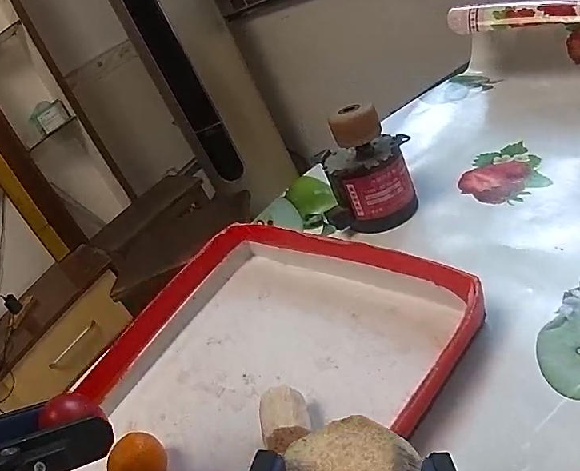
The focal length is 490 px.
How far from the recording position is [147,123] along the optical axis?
214.0cm

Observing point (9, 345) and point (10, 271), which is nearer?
point (9, 345)

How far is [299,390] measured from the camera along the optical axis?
0.840 ft

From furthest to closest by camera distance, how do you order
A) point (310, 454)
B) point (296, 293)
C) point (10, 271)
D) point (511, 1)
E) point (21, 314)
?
point (10, 271) → point (21, 314) → point (511, 1) → point (296, 293) → point (310, 454)

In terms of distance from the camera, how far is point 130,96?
2.07m

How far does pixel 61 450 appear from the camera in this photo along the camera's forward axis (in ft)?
0.52

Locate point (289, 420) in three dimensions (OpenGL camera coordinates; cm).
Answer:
(-0.1, -8.5, -21.7)

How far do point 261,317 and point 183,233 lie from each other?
0.97 metres

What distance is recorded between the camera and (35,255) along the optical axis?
1.95 m

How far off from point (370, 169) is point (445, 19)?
50.24 inches

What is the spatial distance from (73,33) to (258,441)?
2.12m

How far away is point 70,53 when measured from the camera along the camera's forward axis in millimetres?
1883

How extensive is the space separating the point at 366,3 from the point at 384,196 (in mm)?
1425

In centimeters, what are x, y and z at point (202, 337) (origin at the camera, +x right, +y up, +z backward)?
(-6.0, -6.8, -32.9)

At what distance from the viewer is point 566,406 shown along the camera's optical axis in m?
0.18

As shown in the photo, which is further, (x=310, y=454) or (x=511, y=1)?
(x=511, y=1)

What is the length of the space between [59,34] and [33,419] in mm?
2089

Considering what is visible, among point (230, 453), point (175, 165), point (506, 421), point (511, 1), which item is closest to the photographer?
point (506, 421)

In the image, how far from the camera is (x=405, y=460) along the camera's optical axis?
0.361ft

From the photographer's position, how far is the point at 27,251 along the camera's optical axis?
1921 mm

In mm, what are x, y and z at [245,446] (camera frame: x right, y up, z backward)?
(-25, -109, -241)

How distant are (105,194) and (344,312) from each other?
1993mm

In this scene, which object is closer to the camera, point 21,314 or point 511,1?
point 511,1
